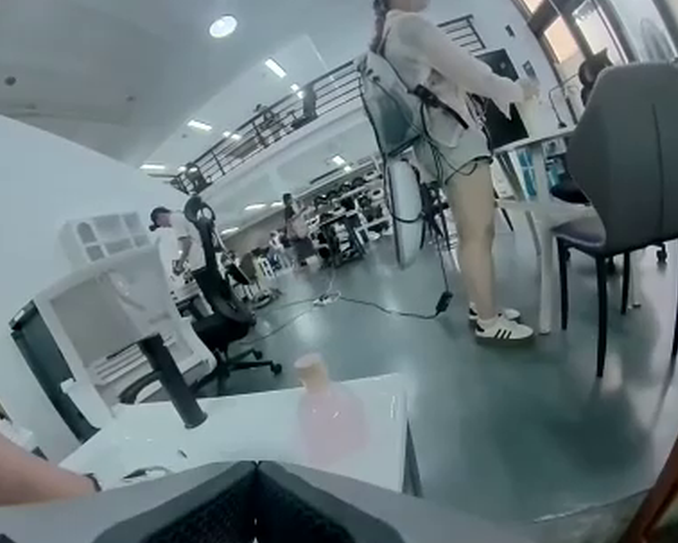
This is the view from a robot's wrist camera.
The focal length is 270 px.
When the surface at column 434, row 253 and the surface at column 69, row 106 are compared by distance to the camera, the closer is the surface at column 434, row 253.
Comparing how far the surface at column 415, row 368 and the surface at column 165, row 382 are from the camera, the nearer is the surface at column 165, row 382.
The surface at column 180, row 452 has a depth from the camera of 31.1 centimetres.
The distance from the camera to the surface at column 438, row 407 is 89.0 centimetres.
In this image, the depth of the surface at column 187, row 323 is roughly 95.0 centimetres.
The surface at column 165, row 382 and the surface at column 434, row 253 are 299.9 centimetres apart.
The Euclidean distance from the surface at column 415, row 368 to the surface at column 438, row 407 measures 28.5 centimetres.
